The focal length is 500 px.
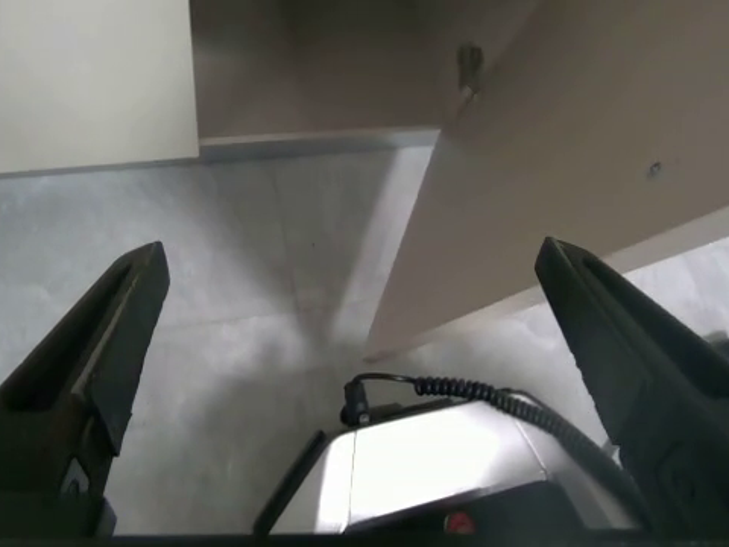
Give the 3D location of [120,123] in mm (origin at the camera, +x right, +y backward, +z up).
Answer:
(-304, -592, 186)

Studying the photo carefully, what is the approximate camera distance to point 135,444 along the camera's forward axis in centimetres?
67.0

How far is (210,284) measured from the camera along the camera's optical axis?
762mm

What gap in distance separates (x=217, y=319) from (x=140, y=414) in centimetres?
17.5

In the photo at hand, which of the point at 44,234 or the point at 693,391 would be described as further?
the point at 44,234

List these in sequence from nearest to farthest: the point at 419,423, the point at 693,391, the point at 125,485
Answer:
the point at 693,391 → the point at 419,423 → the point at 125,485

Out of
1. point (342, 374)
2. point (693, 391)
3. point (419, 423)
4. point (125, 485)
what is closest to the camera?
point (693, 391)

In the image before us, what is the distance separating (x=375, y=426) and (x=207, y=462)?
12.23 inches

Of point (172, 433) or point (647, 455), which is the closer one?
point (647, 455)

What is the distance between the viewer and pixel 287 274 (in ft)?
2.637

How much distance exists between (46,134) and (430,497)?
61.4cm

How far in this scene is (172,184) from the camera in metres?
0.784

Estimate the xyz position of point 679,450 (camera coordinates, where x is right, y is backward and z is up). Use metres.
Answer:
(0.056, -0.093, -0.032)

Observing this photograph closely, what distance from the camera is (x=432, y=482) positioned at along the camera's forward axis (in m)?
0.528

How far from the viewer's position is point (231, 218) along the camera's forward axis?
0.800 metres

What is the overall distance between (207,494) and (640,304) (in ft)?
2.311

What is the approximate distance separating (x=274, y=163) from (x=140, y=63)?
34.8cm

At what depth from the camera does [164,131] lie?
2.061ft

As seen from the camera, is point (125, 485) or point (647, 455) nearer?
point (647, 455)

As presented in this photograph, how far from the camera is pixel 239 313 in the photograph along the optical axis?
2.506ft

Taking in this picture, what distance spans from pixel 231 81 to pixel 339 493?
572mm

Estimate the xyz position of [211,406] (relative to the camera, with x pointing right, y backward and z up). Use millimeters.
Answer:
(-227, -715, -197)

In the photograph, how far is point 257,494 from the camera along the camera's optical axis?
2.300 feet
